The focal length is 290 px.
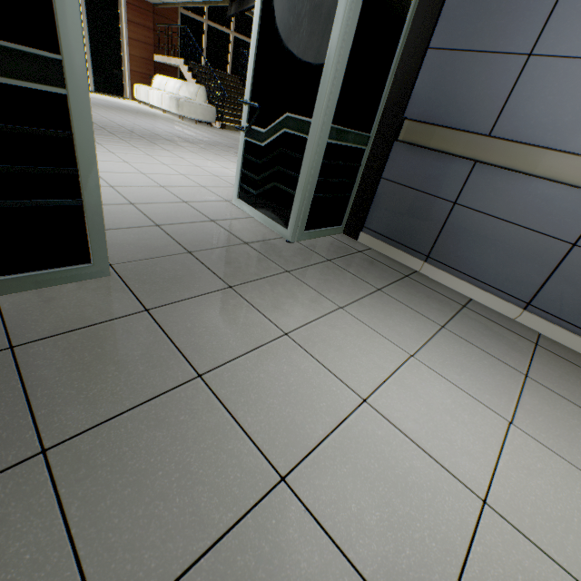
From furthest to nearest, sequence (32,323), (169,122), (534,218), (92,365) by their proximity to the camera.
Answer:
(169,122), (534,218), (32,323), (92,365)

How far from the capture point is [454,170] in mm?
2328

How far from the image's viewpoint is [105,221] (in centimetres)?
218

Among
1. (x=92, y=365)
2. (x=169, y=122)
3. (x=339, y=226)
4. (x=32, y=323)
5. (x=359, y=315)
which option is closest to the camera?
(x=92, y=365)

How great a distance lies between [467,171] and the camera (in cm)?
227

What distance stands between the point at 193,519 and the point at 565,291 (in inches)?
102

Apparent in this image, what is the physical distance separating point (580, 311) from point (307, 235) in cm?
209

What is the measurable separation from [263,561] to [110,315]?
1.15m

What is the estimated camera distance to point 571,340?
206 centimetres

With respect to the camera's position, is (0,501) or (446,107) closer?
(0,501)

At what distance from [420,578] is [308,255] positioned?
6.55 ft

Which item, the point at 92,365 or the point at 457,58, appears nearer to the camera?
the point at 92,365

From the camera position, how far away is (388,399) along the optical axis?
1295 millimetres

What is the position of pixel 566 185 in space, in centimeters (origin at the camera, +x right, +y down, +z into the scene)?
(182, -69, 191)

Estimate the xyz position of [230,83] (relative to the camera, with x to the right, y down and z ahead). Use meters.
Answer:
(-2.44, -8.38, 11.74)

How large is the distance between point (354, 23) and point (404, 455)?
2.51 m

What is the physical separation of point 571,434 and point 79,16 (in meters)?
2.69

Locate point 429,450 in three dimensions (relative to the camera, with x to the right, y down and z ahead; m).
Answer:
(0.54, 0.62, 1.12)

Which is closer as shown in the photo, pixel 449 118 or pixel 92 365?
pixel 92 365

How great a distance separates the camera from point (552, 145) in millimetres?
1914

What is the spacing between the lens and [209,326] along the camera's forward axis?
145 centimetres

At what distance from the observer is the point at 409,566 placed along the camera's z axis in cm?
80

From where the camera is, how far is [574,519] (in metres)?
1.02
